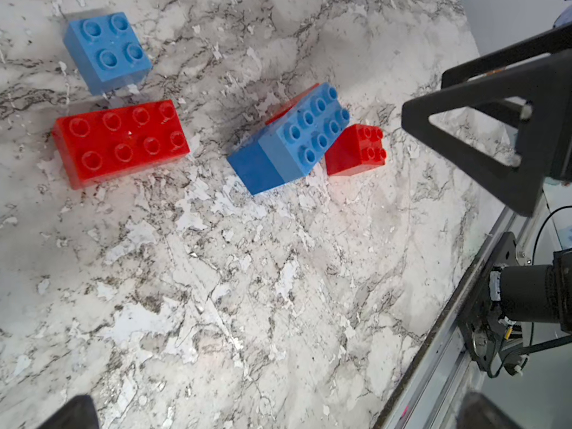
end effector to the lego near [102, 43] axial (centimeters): 15.0
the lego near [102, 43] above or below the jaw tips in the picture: above
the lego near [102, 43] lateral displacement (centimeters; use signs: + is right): -9.1
